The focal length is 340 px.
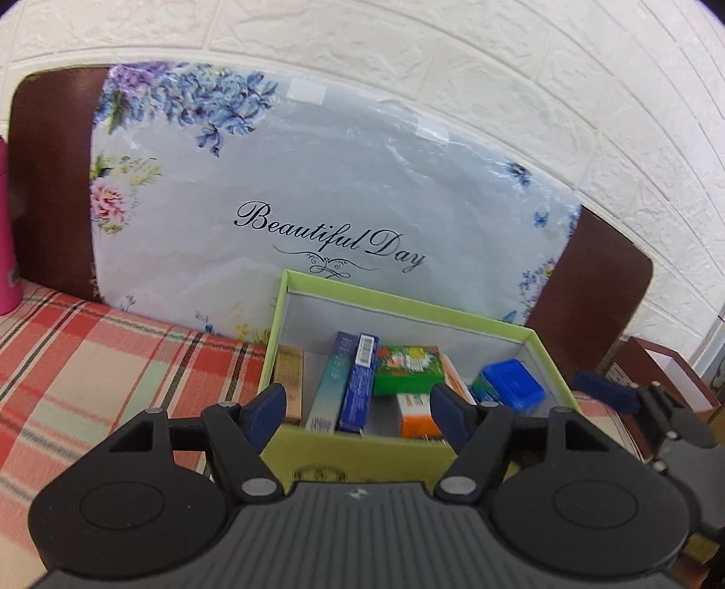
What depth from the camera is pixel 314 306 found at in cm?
30.8

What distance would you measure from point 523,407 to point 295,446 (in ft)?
0.64

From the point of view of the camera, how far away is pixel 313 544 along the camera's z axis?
0.04 m

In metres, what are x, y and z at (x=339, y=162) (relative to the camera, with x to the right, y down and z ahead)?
(-0.015, -0.115, 0.253)

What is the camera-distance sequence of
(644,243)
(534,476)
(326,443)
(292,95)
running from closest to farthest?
(534,476) < (326,443) < (292,95) < (644,243)

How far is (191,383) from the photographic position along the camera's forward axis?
263 mm

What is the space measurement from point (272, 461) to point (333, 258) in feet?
0.59

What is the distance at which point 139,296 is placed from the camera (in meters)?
0.30

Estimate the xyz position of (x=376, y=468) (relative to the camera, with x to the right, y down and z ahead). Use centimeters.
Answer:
(1.2, 10.2, 19.6)

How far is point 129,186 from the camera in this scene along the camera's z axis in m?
0.23

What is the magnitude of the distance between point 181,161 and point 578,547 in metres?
0.31

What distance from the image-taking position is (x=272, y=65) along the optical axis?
22.1 cm

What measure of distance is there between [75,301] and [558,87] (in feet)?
1.84

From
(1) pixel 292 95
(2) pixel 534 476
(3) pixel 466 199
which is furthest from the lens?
(3) pixel 466 199

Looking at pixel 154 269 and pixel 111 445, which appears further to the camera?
pixel 154 269

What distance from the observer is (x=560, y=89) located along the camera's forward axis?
0.24 meters

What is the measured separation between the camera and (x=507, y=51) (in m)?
0.22

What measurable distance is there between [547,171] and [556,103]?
75 mm

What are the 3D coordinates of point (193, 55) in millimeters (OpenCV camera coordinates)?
(-142, -217, 204)

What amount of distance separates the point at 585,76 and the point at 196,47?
37.7cm

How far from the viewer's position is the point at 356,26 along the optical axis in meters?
0.21

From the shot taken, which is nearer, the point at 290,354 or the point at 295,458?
the point at 295,458
